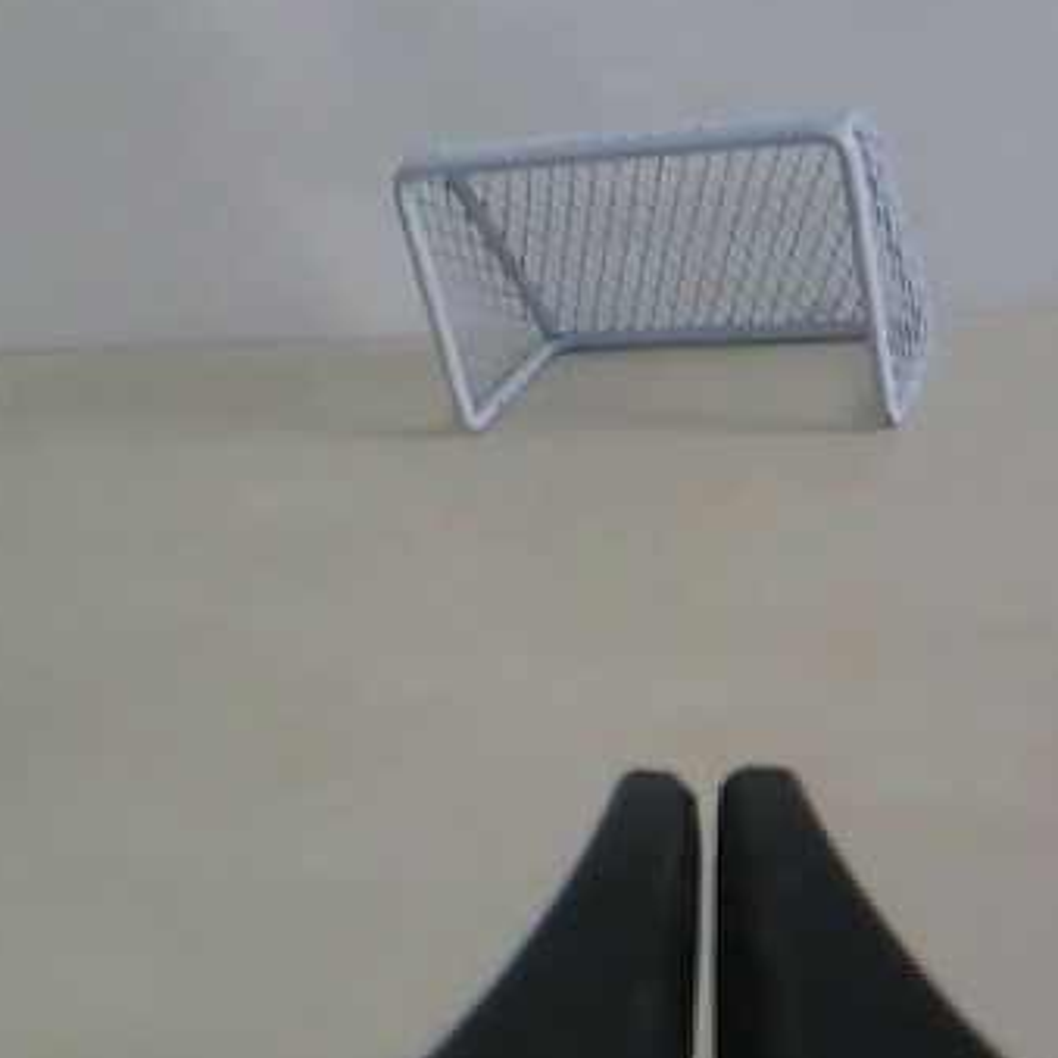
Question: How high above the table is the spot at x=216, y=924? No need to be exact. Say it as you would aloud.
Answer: zero centimetres

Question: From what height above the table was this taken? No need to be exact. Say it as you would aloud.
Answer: twenty-nine centimetres

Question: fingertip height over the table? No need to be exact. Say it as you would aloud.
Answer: twenty-one centimetres

